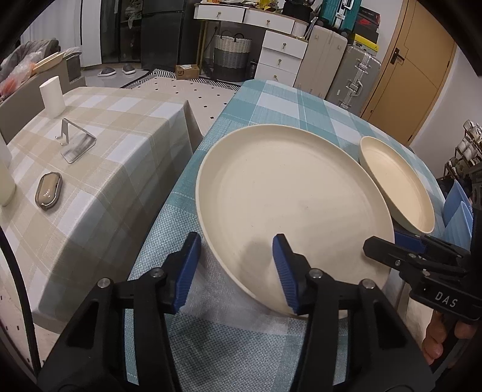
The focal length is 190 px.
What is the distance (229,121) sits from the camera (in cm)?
27.3

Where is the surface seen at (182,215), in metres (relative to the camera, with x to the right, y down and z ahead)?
(-0.048, 0.024, 0.160)

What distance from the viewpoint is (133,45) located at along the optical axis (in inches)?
64.59

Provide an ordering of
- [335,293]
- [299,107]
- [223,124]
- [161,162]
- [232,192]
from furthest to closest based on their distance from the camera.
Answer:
[161,162] > [299,107] > [223,124] > [232,192] > [335,293]

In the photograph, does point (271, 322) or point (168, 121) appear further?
point (168, 121)

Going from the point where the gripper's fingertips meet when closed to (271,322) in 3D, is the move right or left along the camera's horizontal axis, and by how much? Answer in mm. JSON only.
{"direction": "right", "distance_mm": 28}

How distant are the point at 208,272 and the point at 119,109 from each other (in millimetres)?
527

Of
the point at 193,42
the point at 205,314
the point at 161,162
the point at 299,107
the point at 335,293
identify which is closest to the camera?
the point at 335,293

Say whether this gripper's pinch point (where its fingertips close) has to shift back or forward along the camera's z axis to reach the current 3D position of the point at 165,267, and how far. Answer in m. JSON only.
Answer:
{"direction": "back", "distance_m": 0.046}

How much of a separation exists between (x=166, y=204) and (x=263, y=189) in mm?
98

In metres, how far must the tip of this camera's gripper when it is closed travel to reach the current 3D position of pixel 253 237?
0.031

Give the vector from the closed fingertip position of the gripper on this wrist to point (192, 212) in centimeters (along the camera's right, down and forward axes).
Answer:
(-3.9, -1.3, 3.3)

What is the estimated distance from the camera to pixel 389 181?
0.274 metres

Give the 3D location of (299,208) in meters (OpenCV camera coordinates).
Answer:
(0.067, 0.022, 0.187)

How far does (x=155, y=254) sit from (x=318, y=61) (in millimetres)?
1812

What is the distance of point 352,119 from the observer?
42.9cm

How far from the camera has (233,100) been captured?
12.85 inches

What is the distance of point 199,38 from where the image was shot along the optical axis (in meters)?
1.486

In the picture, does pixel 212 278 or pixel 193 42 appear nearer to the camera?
pixel 212 278

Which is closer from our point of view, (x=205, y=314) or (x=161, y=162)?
(x=205, y=314)

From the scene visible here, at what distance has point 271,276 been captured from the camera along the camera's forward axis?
0.135 m

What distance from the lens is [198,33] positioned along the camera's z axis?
1456 mm

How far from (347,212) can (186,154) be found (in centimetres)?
52.4

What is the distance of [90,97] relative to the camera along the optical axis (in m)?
0.456

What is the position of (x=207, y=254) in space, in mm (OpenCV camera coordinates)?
(-23, 55, 143)

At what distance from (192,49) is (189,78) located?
0.407m

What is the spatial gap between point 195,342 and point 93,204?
0.936ft
